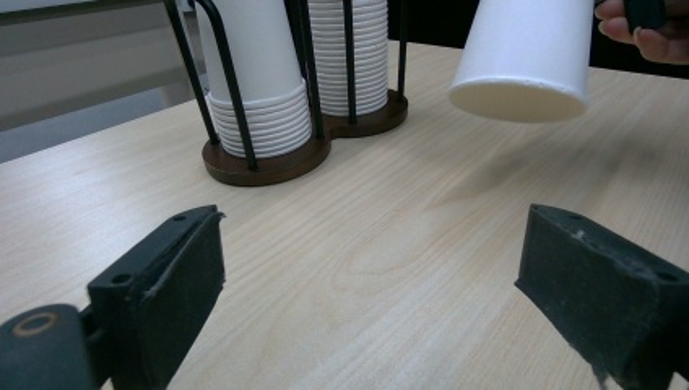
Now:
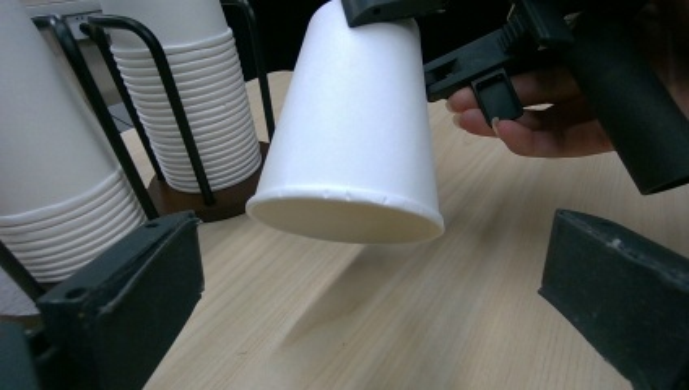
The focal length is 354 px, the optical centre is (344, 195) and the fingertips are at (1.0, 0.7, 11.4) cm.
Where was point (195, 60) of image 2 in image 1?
[365, 6]
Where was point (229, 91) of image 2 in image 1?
[379, 35]
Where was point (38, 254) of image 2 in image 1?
[258, 133]
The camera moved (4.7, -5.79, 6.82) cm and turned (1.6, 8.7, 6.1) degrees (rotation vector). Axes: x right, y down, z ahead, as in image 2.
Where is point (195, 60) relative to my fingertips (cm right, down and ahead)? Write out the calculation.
Same point in image 1: (365, 6)
Lens distortion: small
With the camera's turn undone = (365, 6) rotated by (-1.6, -8.7, -6.1) degrees = (292, 19)
Parallax in x = 292 − 195 = 97 px
Pixels from centre = 292 − 344 = -52 px
Depth = (focal length × move right − pixels from centre × move ahead) ÷ parallax = (354 × 4.7 − (-52) × 6.82) ÷ 97 = (1663.8 − (-354.64)) ÷ 97 = 2018.44 ÷ 97 = 20.8 cm
Right of the camera = (x − centre x) × depth ÷ focal length = (195 − 344) × 20.8 ÷ 354 = -8.8 cm
Down from the camera = (y − centre y) × depth ÷ focal length = (60 − 195) × 20.8 ÷ 354 = -7.9 cm
From the fingertips = (right, down, depth) − fingertips = (-8.8, -7.9, 20.8) − (1.0, 0.7, 11.4) = (-9.8, -8.6, 9.4) cm
Between the fingers? no
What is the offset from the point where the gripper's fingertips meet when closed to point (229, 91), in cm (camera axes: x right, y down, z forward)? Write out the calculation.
Same point in image 1: (379, 35)
Lens distortion: small
With the camera's turn undone = (379, 35) rotated by (-1.6, -8.7, -6.1) degrees = (309, 47)
Parallax in x = 309 − 229 = 80 px
Pixels from centre = 309 − 344 = -35 px
Depth = (focal length × move right − pixels from centre × move ahead) ÷ parallax = (354 × 4.7 − (-35) × 6.82) ÷ 80 = (1663.8 − (-238.7)) ÷ 80 = 1902.5 ÷ 80 = 23.8 cm
Right of the camera = (x − centre x) × depth ÷ focal length = (229 − 344) × 23.8 ÷ 354 = -7.7 cm
Down from the camera = (y − centre y) × depth ÷ focal length = (91 − 195) × 23.8 ÷ 354 = -7.0 cm
From the fingertips = (right, down, depth) − fingertips = (-7.7, -7.0, 23.8) − (1.0, 0.7, 11.4) = (-8.7, -7.7, 12.4) cm
Between the fingers? no
